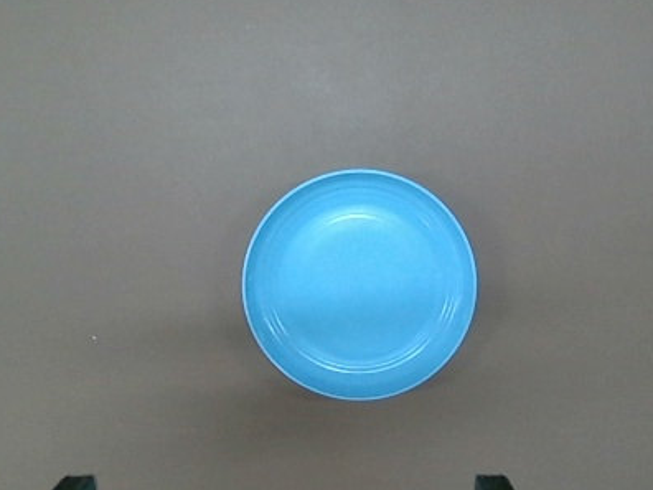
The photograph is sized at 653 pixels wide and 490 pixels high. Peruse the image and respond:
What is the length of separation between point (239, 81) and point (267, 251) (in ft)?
0.483

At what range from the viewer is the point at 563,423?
1.893 feet

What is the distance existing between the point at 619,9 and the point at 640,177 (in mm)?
145

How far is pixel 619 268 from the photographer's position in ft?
1.848

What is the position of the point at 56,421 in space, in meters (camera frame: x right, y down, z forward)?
(-0.245, 0.160, 0.578)

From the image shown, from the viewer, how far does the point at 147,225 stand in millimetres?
560

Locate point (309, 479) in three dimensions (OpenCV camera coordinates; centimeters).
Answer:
(-1.6, 21.4, 58.3)

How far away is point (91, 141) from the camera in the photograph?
1.813 feet

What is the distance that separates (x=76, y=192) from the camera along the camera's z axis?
55.7 cm

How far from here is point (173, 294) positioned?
1.858 ft

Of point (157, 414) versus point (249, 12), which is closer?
point (249, 12)

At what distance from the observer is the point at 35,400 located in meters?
0.576

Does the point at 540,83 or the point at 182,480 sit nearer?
the point at 540,83

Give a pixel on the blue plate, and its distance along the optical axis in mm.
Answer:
(360, 286), 560 mm

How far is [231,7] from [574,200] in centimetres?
33.9

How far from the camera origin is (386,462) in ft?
1.907

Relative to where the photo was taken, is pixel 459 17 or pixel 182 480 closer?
pixel 459 17

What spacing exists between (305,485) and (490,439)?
174 mm
